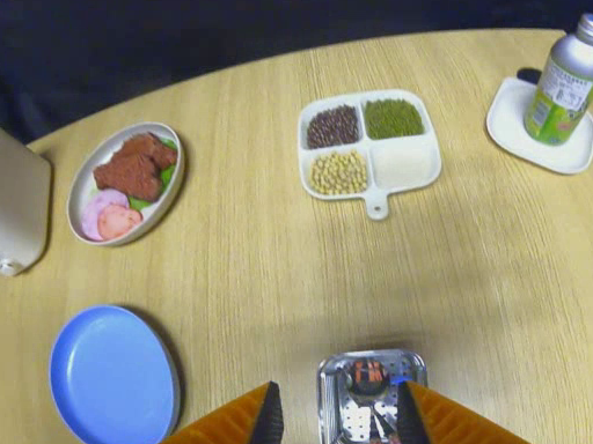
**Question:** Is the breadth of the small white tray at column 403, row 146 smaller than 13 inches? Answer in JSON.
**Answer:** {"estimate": true}

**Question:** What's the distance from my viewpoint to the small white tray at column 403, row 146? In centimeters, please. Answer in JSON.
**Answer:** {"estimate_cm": 40.2}

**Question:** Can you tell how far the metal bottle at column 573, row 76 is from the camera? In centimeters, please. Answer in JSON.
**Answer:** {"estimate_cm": 26.1}

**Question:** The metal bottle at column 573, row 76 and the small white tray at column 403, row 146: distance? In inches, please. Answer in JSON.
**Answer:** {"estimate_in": 8.0}

